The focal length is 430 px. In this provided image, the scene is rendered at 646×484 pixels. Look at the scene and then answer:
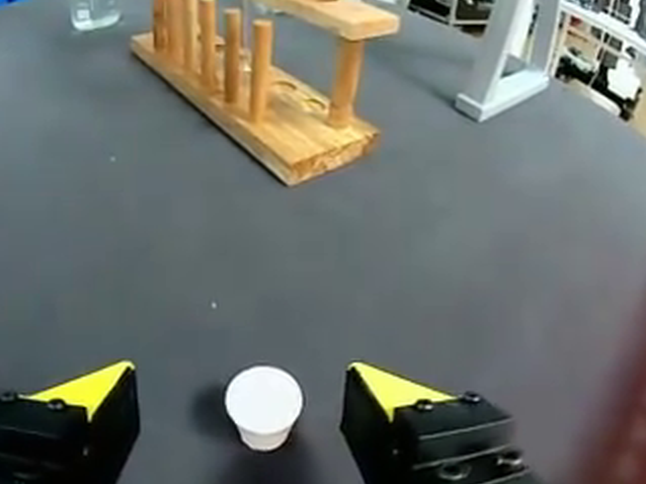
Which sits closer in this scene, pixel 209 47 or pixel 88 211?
pixel 88 211

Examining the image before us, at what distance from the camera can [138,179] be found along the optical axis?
21.3cm

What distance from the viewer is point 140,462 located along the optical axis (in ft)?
0.382

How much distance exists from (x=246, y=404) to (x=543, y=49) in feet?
1.369

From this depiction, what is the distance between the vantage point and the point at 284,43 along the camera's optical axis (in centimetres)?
37.8

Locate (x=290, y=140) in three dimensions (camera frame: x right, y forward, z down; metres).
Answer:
(-0.017, 0.228, -0.055)

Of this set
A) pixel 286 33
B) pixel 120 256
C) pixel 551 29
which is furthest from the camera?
pixel 286 33

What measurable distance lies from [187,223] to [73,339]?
77 mm

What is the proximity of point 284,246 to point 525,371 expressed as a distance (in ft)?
0.398

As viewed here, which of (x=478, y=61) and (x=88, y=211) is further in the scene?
(x=478, y=61)

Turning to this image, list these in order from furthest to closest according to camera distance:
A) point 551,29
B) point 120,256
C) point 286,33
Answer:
point 286,33, point 551,29, point 120,256

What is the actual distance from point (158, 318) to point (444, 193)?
0.166 metres

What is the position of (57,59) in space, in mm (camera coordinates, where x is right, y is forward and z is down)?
(-247, 323, -175)

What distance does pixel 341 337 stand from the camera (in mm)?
163

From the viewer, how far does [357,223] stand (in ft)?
0.688

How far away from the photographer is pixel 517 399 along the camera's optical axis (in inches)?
5.94

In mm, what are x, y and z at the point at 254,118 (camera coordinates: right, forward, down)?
(-38, 235, -71)

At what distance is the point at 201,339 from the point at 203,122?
0.158 metres

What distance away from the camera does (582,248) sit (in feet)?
0.721

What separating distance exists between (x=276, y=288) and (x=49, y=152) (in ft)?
0.563

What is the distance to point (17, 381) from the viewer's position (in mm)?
124

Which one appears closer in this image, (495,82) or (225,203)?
(225,203)

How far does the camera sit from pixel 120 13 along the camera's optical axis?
17.03 inches
